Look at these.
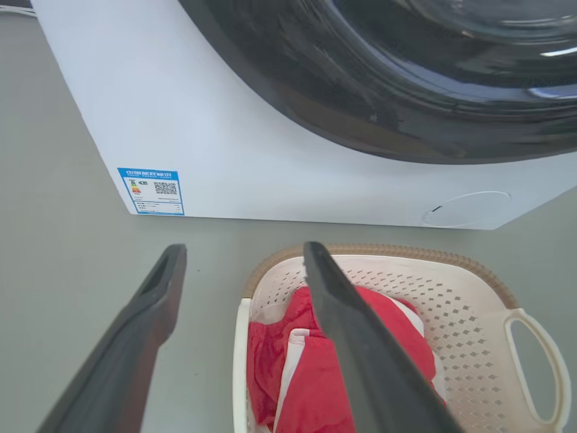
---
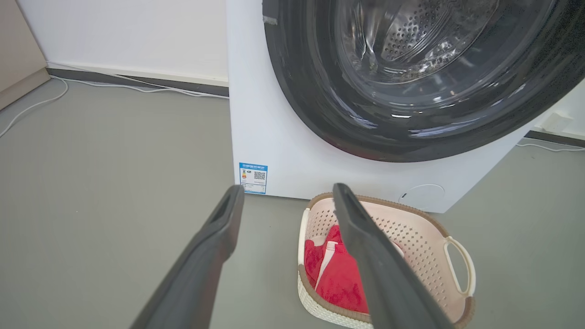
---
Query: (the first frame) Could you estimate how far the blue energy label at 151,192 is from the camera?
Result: ~42.2 cm
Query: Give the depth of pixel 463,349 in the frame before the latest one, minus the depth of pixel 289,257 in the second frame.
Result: -18.0 cm
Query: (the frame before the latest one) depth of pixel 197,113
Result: ~30.2 cm
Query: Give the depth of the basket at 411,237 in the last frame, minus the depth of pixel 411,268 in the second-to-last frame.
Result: 13.9 cm
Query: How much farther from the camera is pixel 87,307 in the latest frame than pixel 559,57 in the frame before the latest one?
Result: 19.6 cm
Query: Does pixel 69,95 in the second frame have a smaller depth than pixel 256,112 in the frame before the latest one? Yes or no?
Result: no
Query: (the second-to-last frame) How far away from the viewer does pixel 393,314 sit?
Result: ~39.0 cm
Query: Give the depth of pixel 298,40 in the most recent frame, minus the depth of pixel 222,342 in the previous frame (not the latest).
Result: -6.3 cm
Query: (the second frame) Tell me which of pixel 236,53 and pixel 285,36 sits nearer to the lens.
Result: pixel 285,36
